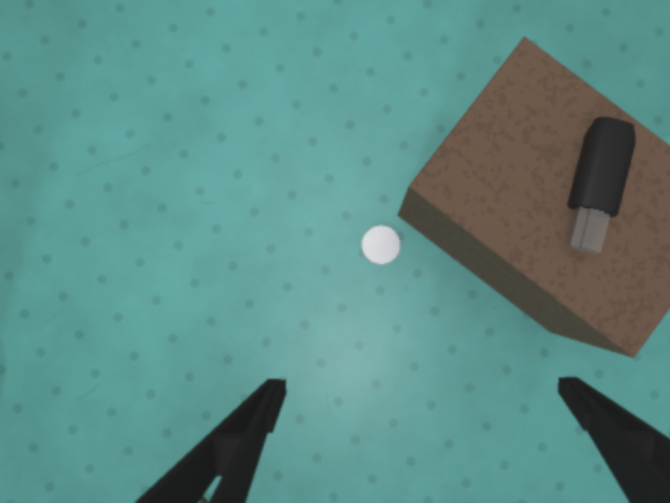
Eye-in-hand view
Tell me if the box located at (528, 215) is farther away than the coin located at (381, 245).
No

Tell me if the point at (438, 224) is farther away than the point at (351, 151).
No

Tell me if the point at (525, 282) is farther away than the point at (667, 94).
No

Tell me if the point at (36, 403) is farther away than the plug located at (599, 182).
Yes

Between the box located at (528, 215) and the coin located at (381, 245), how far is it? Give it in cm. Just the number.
11.1

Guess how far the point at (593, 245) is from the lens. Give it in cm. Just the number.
18.7

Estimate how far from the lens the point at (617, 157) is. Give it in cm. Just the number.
18.7

